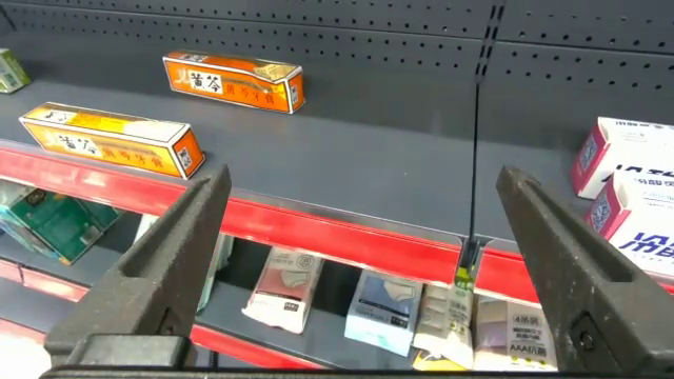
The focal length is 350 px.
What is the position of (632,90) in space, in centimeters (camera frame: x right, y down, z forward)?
(37.6, -12.8, 42.8)

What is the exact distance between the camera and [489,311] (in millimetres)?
585

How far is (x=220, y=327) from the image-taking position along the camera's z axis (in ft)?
2.107

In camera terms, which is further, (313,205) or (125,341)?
(313,205)

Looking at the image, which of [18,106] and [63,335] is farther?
[18,106]

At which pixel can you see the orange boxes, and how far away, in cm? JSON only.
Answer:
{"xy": [111, 137], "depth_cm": 32.2}

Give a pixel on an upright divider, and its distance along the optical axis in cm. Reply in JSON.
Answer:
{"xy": [476, 137], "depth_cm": 37.4}

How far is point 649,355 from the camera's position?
0.208ft

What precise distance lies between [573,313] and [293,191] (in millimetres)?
257

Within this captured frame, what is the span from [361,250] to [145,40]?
0.526 m

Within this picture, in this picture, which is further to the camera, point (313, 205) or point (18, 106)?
point (18, 106)

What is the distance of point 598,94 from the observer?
439 mm

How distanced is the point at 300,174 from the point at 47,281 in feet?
2.362

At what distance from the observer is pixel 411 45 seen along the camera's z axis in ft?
1.561

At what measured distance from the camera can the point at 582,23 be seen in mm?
404

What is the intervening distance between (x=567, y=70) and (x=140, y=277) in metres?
0.523

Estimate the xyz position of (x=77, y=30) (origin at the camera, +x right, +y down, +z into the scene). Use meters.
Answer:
(-0.447, -0.281, 0.589)

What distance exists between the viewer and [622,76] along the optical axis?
1.385ft

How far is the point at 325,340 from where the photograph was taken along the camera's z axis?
0.640 m
